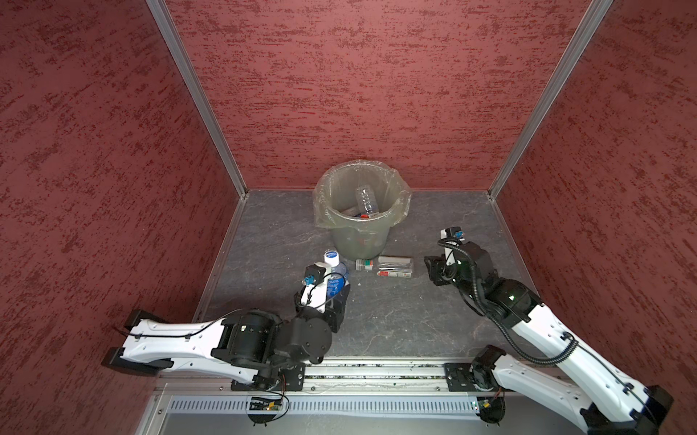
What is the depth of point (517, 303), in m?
0.492
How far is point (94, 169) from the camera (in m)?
0.566
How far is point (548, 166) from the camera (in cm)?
92.4
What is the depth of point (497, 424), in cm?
69.2
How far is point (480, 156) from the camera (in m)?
1.119
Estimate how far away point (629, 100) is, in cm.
65.0
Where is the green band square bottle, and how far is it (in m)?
(387, 266), 0.990 m
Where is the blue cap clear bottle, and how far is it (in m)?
(366, 203), 0.950 m
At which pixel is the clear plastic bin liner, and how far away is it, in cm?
(376, 198), 98.2 cm
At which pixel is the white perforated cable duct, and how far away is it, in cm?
(298, 408), 72.0 cm
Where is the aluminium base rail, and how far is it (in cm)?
(350, 379), 76.9 cm
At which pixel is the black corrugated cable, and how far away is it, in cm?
(573, 342), 41.7 cm
